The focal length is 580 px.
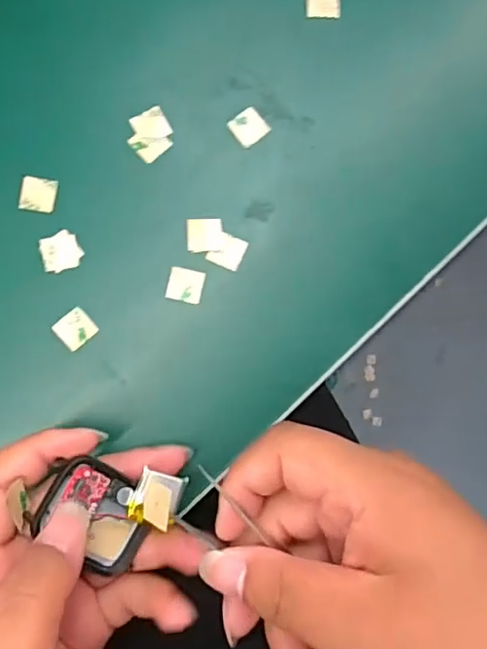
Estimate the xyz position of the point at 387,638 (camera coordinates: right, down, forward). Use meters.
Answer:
(0.046, 0.099, 0.186)

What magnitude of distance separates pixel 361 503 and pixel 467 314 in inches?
34.96

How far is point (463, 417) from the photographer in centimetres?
104.6

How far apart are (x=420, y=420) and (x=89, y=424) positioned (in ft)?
2.853

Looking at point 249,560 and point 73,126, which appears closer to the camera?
point 249,560

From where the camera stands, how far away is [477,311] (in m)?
1.012

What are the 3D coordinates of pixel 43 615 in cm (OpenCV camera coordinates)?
(-6.5, 9.5, 19.1)

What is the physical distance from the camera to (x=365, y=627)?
189 millimetres

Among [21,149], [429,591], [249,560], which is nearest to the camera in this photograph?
[429,591]

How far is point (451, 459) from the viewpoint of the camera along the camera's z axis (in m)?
1.051

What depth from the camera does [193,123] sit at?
28.3cm

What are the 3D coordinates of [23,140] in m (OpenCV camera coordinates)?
(-0.105, -0.088, 0.276)

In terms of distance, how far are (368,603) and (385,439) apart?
2.879 ft

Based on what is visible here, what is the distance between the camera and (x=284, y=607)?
0.656 ft

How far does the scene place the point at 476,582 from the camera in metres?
0.187

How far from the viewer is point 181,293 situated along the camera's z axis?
0.274m

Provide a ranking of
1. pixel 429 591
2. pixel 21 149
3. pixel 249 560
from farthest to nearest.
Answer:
pixel 21 149 > pixel 249 560 > pixel 429 591

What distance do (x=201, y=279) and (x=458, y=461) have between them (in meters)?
0.915

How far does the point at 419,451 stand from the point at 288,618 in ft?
2.957

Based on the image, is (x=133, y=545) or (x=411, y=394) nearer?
(x=133, y=545)

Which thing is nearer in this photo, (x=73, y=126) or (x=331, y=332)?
(x=73, y=126)

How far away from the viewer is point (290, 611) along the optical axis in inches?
7.83

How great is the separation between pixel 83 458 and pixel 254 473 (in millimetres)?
70
